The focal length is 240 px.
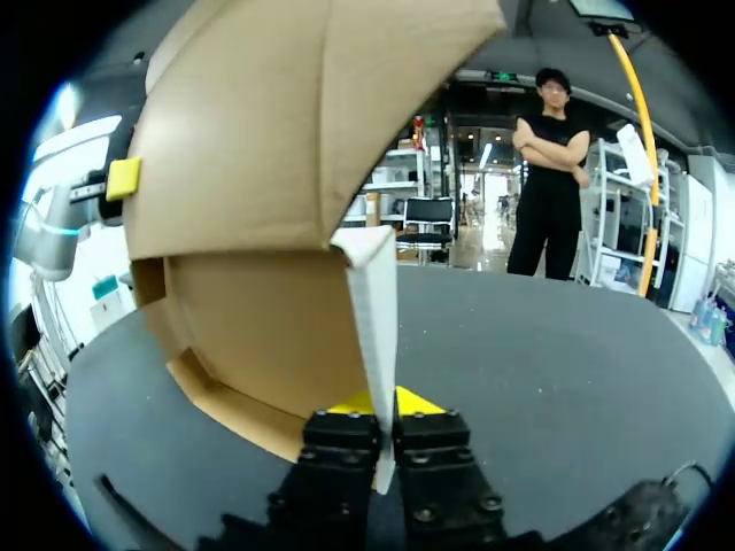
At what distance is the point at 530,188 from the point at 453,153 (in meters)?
1.649

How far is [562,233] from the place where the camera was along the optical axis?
97.6 centimetres

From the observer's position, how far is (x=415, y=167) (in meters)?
2.384

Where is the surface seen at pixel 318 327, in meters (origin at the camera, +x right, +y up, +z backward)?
(-0.030, -0.015, -0.106)

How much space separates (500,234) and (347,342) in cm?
475.5

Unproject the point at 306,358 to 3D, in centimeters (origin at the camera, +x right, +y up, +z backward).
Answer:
(-4.1, -3.3, -11.7)

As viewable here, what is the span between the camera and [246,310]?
0.113 meters

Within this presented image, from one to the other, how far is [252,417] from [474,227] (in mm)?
5046

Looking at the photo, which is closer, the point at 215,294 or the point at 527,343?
the point at 215,294

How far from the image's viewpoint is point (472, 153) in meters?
4.003

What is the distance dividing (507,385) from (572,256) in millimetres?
1271

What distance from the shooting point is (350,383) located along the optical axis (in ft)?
0.386

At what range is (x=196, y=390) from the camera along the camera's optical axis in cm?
16.4

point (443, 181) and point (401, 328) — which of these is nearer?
point (401, 328)

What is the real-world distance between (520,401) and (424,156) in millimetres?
2564

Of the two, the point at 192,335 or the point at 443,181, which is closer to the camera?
the point at 192,335

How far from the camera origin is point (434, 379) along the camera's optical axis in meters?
0.205

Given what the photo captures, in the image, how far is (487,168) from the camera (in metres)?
4.098

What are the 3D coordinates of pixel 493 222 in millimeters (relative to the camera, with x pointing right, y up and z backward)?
(2216, 1480, -4393)

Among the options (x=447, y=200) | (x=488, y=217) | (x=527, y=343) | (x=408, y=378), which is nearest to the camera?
(x=408, y=378)

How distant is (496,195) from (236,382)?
5198 millimetres

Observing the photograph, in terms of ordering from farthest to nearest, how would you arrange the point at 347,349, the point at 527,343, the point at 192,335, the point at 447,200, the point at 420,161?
the point at 420,161 → the point at 447,200 → the point at 527,343 → the point at 192,335 → the point at 347,349

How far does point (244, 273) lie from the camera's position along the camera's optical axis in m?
0.102
